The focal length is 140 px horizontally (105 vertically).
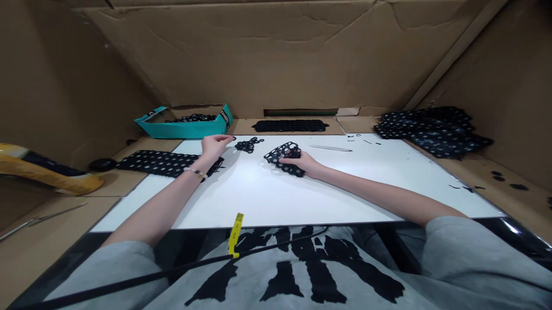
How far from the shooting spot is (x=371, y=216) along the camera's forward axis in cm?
29.9

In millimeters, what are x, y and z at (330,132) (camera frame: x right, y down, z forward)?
(208, -119, 588)

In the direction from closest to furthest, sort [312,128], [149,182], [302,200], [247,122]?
[302,200], [149,182], [312,128], [247,122]

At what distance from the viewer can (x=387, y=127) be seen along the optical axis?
0.58m

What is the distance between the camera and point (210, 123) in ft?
1.61

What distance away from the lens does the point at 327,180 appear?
346 millimetres

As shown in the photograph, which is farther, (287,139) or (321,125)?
(321,125)

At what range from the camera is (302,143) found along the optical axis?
51.6 centimetres

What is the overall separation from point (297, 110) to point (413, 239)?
700 millimetres

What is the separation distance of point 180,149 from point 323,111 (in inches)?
25.91

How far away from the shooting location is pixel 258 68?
1.904 ft

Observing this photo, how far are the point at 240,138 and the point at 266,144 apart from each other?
112mm

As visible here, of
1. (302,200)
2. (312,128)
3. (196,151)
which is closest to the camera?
(302,200)

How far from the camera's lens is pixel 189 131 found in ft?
1.66

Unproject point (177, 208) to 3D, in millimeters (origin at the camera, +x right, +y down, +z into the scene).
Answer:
(-220, 157, 297)

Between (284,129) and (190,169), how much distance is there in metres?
0.39

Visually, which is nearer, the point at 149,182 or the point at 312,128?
the point at 149,182

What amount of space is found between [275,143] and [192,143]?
320 millimetres

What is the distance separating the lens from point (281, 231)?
0.981ft

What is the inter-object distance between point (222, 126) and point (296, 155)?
1.073ft

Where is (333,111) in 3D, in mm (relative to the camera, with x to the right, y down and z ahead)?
(266, -280, 700)

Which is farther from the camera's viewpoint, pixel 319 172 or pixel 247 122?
pixel 247 122

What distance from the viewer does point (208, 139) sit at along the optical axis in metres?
0.39
